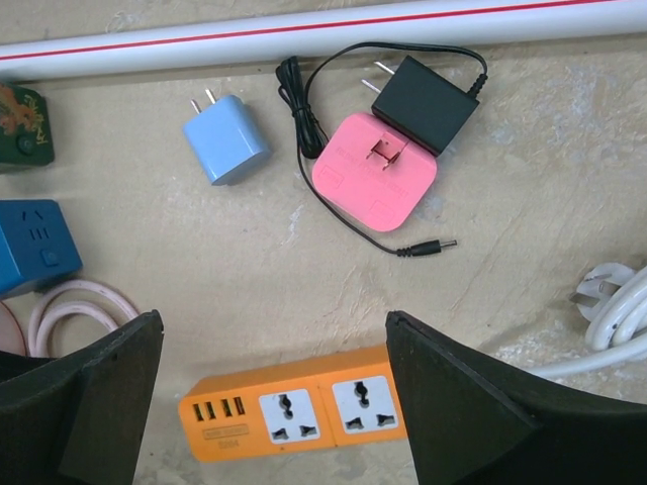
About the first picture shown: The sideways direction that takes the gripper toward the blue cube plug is left.
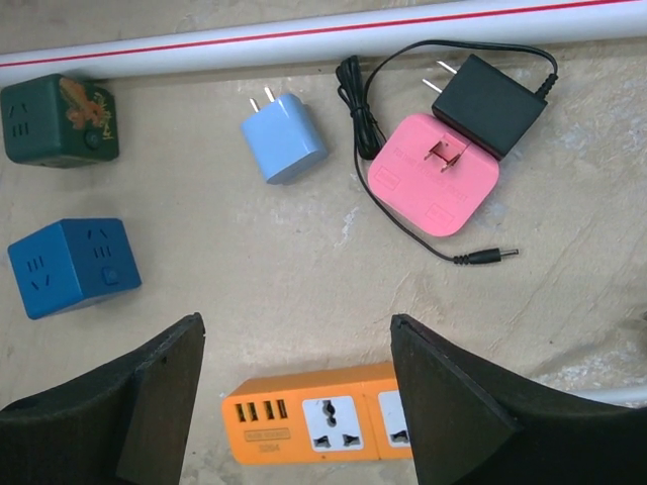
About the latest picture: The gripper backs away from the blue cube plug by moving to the right.
